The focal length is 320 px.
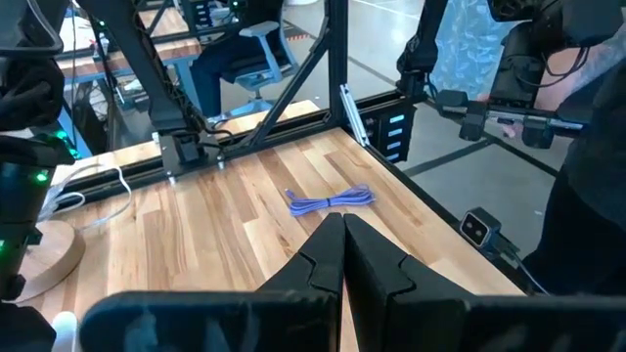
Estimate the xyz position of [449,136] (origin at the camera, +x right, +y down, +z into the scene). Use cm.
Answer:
(95.0, -30.2, 223.9)

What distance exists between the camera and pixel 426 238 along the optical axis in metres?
0.524

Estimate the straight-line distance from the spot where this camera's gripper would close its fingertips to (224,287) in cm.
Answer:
41.8

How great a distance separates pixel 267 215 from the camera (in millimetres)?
587

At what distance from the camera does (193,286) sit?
18.86 inches

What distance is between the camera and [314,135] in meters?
0.802

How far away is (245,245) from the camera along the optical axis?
0.535 m

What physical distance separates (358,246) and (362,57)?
3.547 m

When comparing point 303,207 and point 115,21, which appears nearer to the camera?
point 115,21

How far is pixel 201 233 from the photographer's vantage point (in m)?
0.563

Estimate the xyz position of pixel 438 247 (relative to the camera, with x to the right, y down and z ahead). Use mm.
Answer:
(199, 111, 508)

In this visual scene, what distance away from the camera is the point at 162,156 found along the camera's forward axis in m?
0.705

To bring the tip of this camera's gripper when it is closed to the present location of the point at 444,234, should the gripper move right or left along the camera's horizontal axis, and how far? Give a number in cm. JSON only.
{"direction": "right", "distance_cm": 20.6}

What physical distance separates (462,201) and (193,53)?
1.603 metres

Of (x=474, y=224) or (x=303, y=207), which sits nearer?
(x=474, y=224)

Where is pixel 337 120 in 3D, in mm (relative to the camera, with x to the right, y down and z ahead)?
(57, -147, 804)

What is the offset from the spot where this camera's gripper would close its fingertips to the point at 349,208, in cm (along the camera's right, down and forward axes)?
(5.3, 3.6, 47.9)

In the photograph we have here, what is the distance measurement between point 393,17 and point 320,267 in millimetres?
4884

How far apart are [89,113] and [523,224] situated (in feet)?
8.052

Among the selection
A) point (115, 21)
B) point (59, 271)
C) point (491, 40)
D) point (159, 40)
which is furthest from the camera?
point (491, 40)

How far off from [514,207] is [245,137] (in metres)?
1.554

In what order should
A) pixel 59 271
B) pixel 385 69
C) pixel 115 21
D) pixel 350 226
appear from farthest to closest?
pixel 385 69, pixel 59 271, pixel 115 21, pixel 350 226

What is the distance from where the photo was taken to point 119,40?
0.470m

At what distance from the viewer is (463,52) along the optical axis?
2.210 meters

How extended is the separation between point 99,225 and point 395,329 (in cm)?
68.0

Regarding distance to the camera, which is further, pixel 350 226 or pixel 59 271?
pixel 59 271

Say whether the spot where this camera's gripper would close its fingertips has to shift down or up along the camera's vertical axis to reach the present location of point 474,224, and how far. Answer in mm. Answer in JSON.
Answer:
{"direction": "down", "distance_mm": 51}
